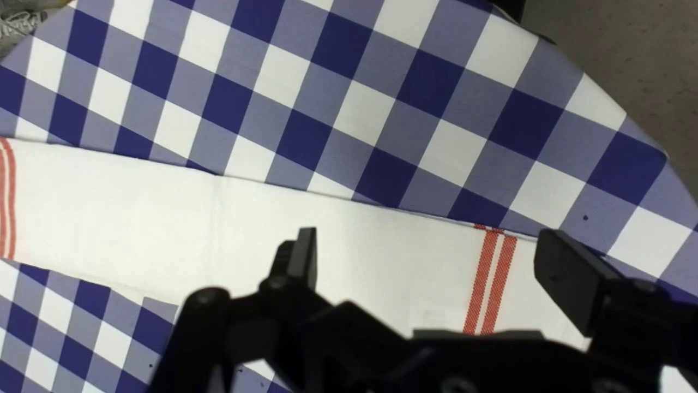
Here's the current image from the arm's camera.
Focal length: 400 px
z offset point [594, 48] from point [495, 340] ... 89.4 cm
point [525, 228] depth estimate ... 33.4 cm
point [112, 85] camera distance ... 40.3 cm
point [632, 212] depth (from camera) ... 31.4 cm
